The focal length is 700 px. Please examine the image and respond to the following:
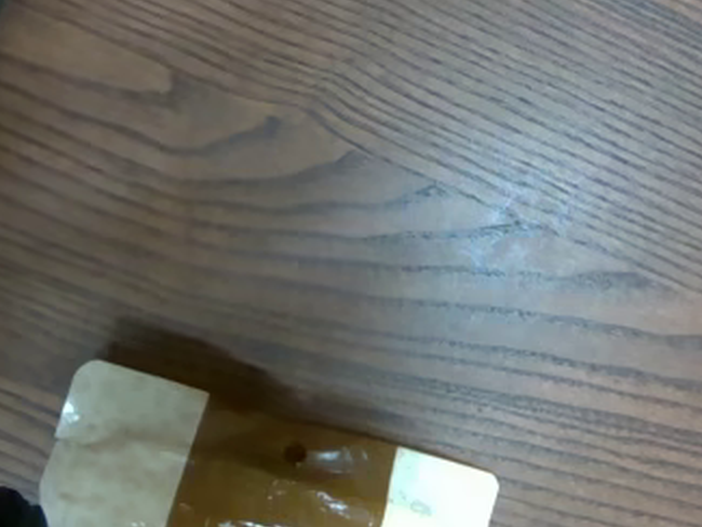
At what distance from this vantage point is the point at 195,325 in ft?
0.829

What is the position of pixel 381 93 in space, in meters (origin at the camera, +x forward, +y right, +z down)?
(0.249, 0.011, -0.059)

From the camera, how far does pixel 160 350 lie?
253 mm

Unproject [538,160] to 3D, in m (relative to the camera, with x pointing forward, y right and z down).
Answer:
(0.252, 0.068, -0.037)

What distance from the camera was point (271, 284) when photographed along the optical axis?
25.3 cm

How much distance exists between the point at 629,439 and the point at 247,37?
0.203m

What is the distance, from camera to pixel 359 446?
0.800 ft

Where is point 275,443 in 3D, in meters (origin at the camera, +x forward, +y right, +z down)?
(0.237, -0.025, 0.061)

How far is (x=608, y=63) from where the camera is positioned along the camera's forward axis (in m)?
0.251

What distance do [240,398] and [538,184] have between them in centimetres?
13.3

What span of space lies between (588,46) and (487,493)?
0.167 m

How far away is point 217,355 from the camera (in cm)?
25.4

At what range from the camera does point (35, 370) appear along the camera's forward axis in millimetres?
252

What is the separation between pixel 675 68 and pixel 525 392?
0.426 feet

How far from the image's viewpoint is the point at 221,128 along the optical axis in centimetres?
24.8

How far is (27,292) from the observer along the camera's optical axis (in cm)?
25.0

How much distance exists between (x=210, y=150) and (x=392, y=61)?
71 millimetres

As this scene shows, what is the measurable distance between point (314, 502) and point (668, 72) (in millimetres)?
197
